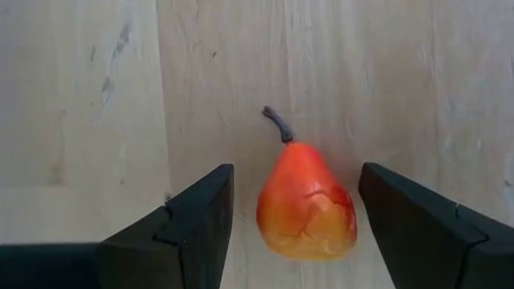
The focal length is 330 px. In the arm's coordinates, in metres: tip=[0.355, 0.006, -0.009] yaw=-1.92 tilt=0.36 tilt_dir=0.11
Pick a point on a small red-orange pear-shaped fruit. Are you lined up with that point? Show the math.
Small red-orange pear-shaped fruit: at (306, 216)
Where the gripper would land: (297, 174)
Error right in the image ≈ 0.005 m
Error up in the image ≈ -0.007 m
Image right, in the arm's axes = (cos(yaw), sin(yaw)) = (cos(-1.92), sin(-1.92)) = (-0.342, -0.940)
Image up, in the arm's axes = (-sin(yaw), cos(yaw)) = (0.940, -0.342)
Move = error right × image right + error up × image up = 0.005 × (-0.342, -0.940) + (-0.007) × (0.940, -0.342) = (-0.008, -0.002) m
Target = tip + move = (0.355, 0.006) + (-0.008, -0.002) = (0.347, 0.004) m
Length of the move = √((-0.008)² + (-0.002)²) = 0.008 m
Lined up (within 0.02 m)? 0.008 < 0.02, so yes
